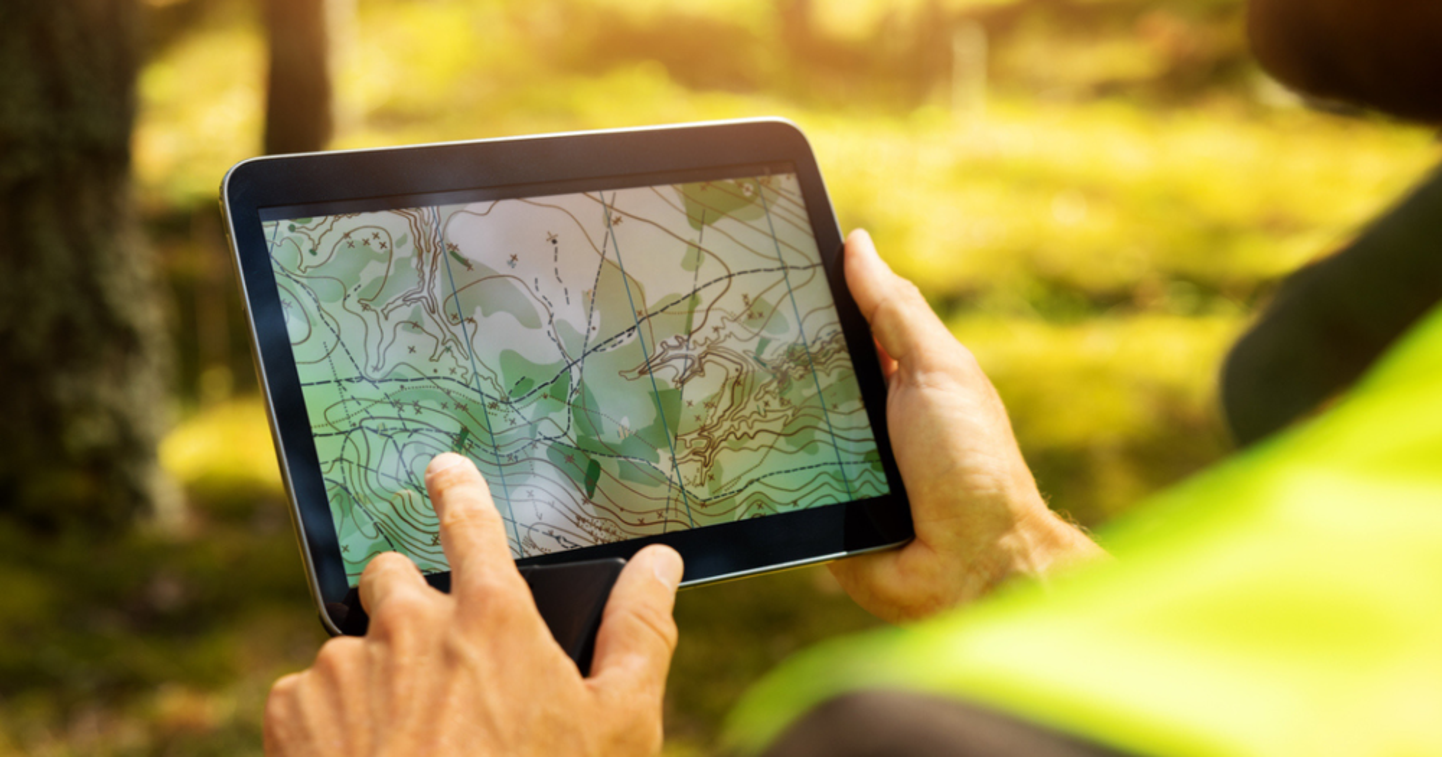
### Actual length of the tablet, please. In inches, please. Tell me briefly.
About 9.6in, I think.

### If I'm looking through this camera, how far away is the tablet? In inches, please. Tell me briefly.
17.2in.

